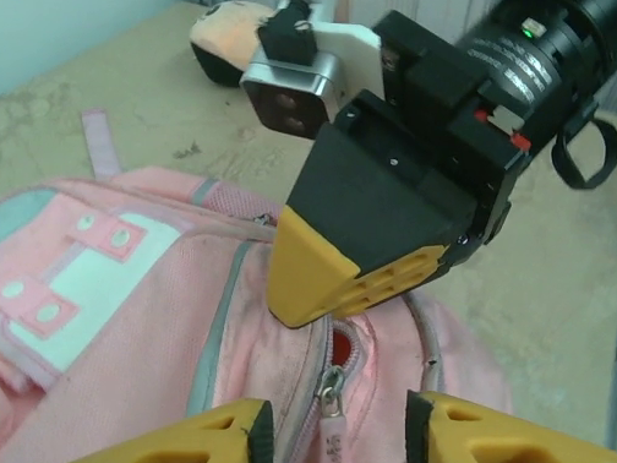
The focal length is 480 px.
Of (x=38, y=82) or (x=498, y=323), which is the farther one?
(x=38, y=82)

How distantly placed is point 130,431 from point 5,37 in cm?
61.7

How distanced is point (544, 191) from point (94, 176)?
0.451 meters

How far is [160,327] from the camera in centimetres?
24.8

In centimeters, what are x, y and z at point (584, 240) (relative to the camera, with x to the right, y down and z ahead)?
(25.3, 0.8, 42.4)

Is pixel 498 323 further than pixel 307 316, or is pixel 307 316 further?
pixel 498 323

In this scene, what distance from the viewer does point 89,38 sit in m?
0.736

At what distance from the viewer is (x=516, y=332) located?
358 millimetres

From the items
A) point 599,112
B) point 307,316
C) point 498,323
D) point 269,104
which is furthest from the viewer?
point 599,112

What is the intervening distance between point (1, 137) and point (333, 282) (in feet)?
1.707

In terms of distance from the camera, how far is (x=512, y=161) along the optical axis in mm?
139

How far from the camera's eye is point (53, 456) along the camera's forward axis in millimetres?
213

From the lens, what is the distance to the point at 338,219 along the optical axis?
160 millimetres

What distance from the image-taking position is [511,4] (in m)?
0.180

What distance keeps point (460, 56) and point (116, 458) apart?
5.51 inches

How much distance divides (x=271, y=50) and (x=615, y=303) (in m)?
0.345

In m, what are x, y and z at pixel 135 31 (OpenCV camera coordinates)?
(-0.255, -0.295, 0.718)

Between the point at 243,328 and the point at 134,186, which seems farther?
the point at 134,186

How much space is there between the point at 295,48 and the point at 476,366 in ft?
0.524

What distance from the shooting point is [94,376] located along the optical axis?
23.7 cm

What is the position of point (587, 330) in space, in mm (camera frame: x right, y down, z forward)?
(218, 77, 359)

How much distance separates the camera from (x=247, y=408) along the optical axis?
0.084 meters

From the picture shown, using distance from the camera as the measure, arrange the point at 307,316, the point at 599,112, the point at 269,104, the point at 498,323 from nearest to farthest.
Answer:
the point at 307,316, the point at 269,104, the point at 498,323, the point at 599,112
